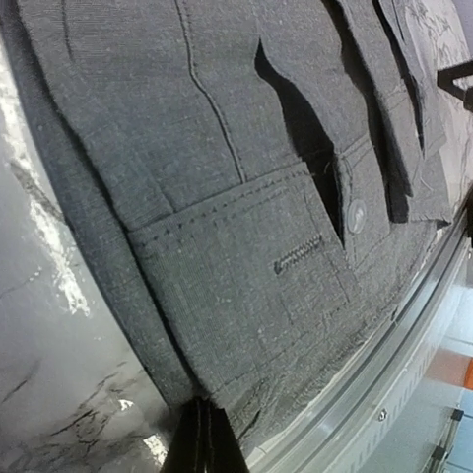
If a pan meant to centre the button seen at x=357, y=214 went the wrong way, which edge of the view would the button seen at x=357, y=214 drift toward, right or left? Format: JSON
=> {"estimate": "right"}
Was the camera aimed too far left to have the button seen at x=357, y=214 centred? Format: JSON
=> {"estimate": "yes"}
